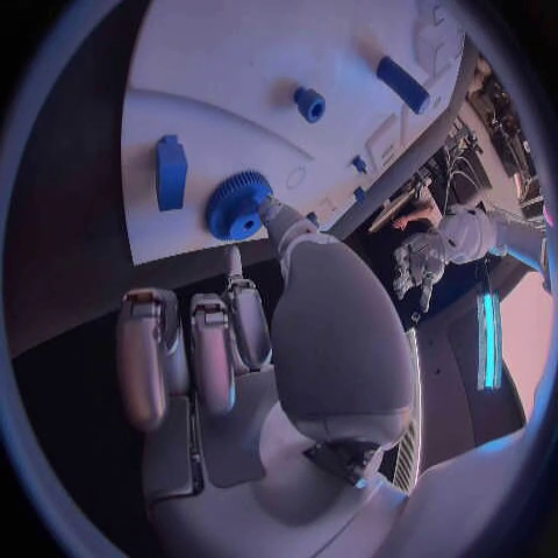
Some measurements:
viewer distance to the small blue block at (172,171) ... 5.0 centimeters.
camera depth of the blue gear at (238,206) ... 11.1 centimeters.
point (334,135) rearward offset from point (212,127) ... 5.1 centimeters.
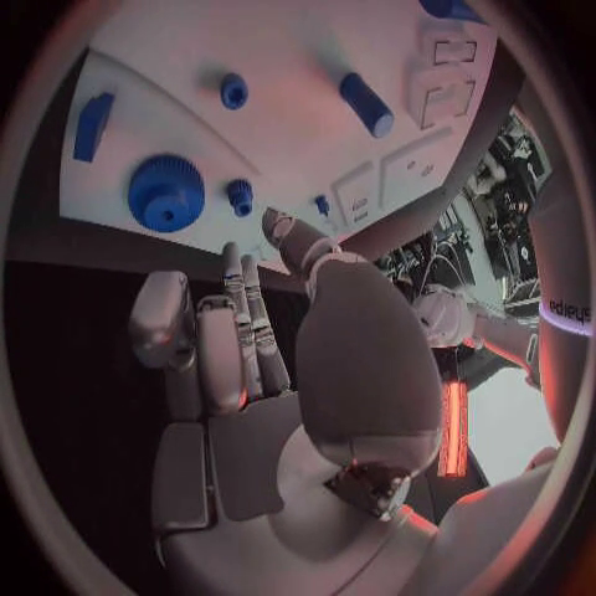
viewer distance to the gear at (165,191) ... 8.5 centimeters.
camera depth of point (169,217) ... 10.5 centimeters.
